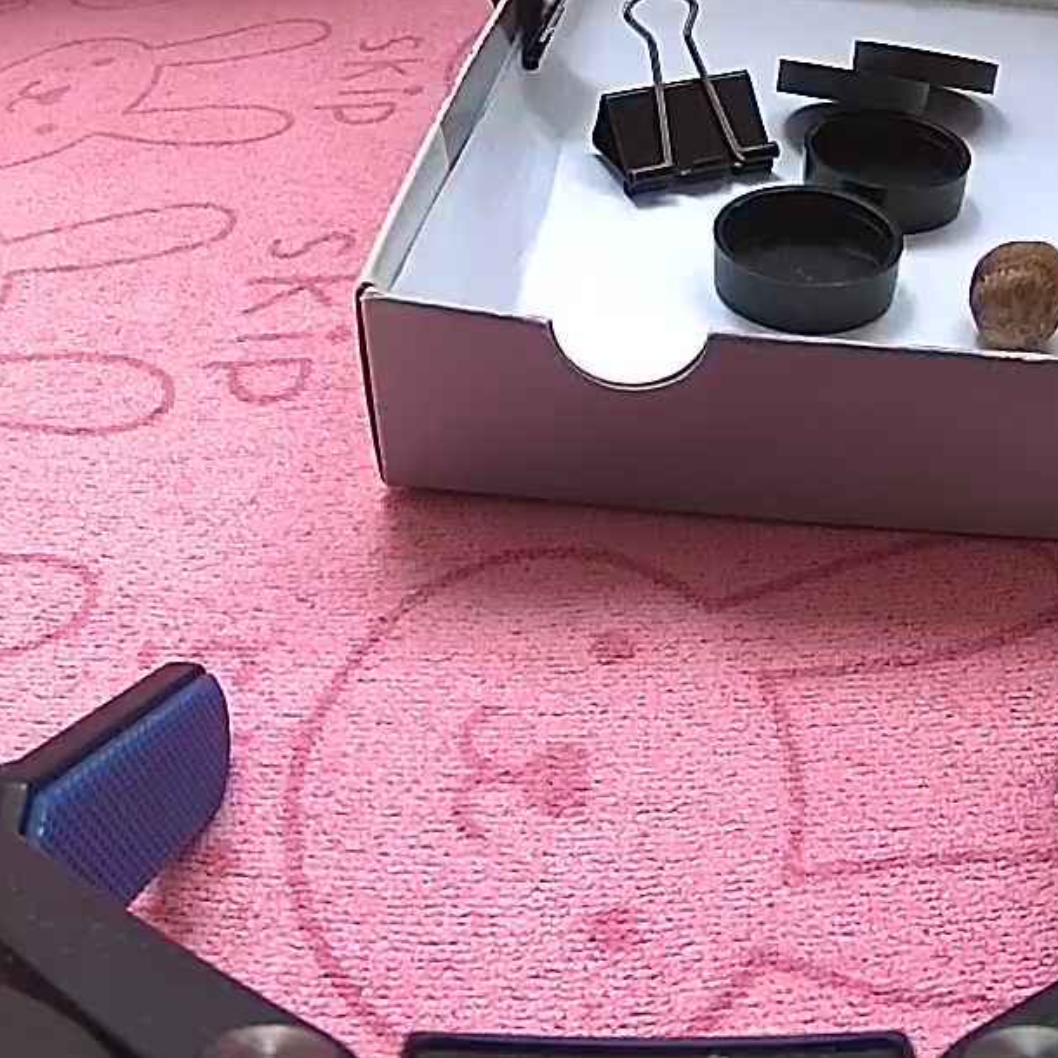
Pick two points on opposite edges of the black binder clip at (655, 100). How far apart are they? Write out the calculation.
Actual span ≈ 3.1 cm
Opposite edges: (594, 124), (730, 71)
Span in pixels = √((730 - 594)² + (124 - 71)²) = 146 px
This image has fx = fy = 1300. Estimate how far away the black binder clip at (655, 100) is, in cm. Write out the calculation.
Distance = focal length · actual span / span in pixels = 1300 · 3.1 / 146 = 27.6 cm
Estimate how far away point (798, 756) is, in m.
0.157
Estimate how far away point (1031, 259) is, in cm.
21.7
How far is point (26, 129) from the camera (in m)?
0.301
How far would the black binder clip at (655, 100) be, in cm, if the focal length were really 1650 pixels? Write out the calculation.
Distance = focal length · actual span / span in pixels = 1650 · 3.1 / 146 = 35.0 cm
